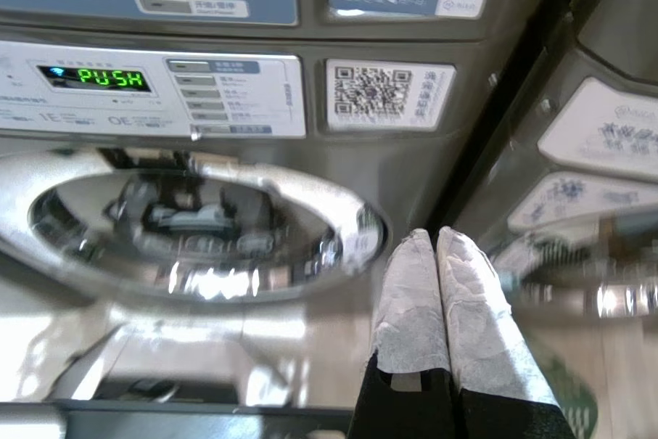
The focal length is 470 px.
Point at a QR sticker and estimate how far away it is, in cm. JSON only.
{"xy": [385, 95], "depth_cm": 39.4}
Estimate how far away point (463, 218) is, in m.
0.66
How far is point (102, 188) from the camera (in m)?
0.55
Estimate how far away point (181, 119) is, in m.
0.40
